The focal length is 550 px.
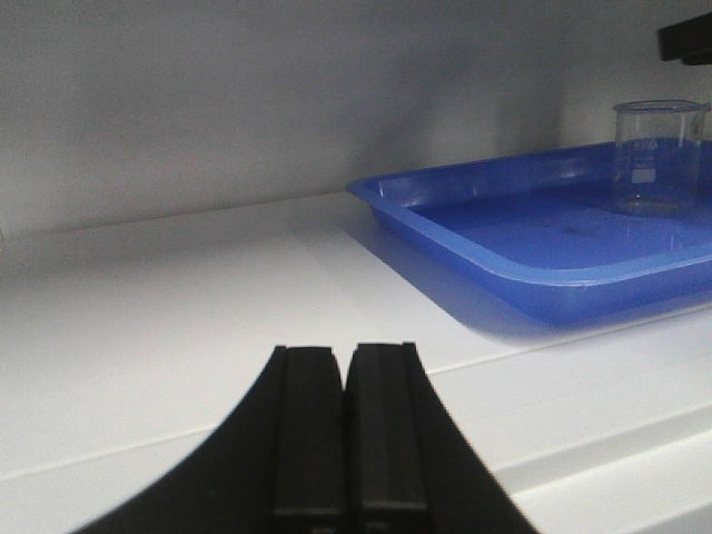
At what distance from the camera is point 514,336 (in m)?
0.243

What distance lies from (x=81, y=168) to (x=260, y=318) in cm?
30.0

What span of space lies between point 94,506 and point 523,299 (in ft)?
0.607

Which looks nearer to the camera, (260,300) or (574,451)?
(574,451)

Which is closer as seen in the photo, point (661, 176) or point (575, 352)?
point (575, 352)

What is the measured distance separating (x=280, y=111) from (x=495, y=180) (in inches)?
8.36

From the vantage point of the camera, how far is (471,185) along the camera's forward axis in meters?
0.473

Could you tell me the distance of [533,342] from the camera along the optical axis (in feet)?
0.777

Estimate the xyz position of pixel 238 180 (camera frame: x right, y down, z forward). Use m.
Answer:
(-0.103, -0.061, 0.539)

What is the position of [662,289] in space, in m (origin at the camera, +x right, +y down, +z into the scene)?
(0.142, 0.021, 0.246)

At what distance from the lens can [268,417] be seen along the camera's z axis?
8.9 cm

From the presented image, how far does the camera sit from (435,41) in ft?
1.829

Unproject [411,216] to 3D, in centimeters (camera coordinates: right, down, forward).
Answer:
(4.2, -1.6, 33.7)

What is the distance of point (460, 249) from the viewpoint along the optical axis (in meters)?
0.271

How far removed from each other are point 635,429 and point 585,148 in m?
0.387

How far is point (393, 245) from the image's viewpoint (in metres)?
0.376

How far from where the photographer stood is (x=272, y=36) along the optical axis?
0.509 m

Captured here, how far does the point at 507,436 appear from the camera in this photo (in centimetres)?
18.1

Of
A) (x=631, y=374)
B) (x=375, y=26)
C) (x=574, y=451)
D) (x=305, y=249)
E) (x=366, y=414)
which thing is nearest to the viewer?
(x=366, y=414)

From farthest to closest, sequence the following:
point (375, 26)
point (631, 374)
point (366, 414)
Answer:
point (375, 26)
point (631, 374)
point (366, 414)

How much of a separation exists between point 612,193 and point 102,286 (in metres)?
0.378

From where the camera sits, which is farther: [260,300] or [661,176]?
[661,176]

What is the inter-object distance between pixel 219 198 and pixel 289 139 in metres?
0.090
